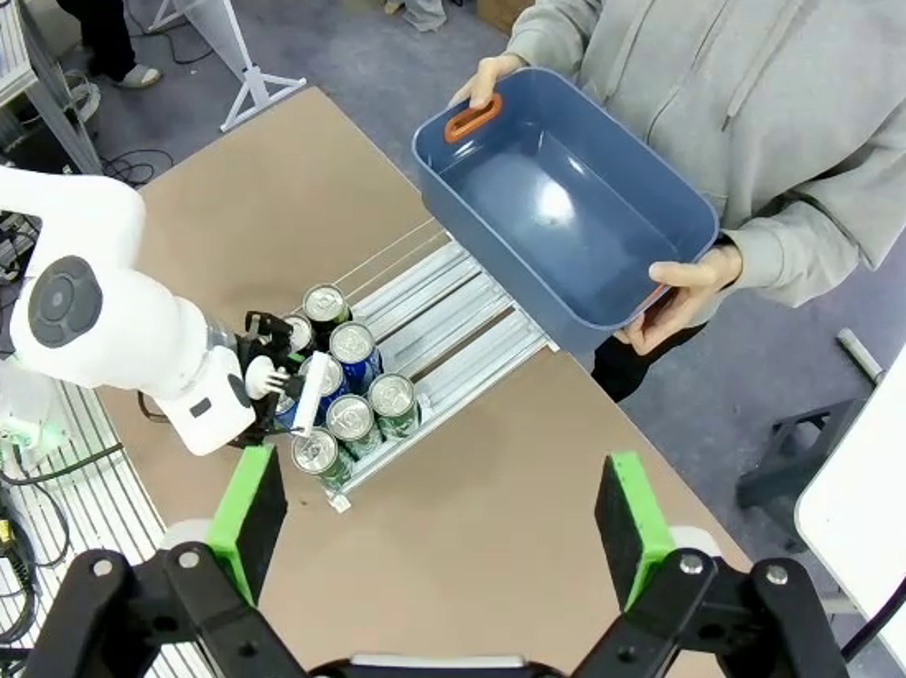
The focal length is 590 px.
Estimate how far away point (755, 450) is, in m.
1.593
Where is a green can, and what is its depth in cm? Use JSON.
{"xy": [392, 399], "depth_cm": 64.6}
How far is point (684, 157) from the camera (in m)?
0.601
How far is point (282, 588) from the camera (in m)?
0.682
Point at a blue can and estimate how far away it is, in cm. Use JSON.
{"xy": [353, 346], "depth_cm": 67.3}
